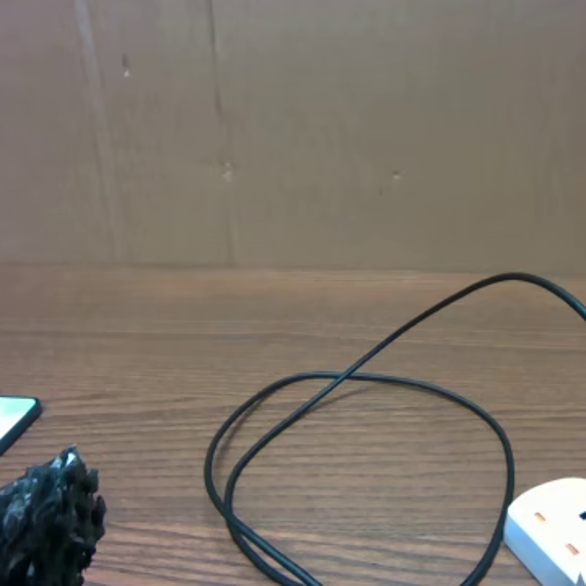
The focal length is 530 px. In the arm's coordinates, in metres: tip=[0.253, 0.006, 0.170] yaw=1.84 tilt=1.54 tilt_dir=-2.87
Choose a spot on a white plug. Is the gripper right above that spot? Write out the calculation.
White plug: at (552, 528)
Spot straight below the gripper: below the image
Error right in the image: about 0.100 m
Error up in the image: about 0.123 m
Image right, in the arm's axes = (cos(yaw), sin(yaw)) = (cos(1.84), sin(1.84)) = (-0.266, 0.964)
Image up, in the arm's axes = (-sin(yaw), cos(yaw)) = (-0.964, -0.266)
Move = error right * image right + error up * image up = 0.100 * (-0.266, 0.964) + 0.123 * (-0.964, -0.266) = (-0.145, 0.064) m
Target = tip + move = (0.253, 0.006) + (-0.145, 0.064) = (0.108, 0.070) m
Length of the move = sqrt((-0.145)^2 + 0.064^2) = 0.158 m
Lined up (within 0.02 m)? 0.158 >= 0.02, so no
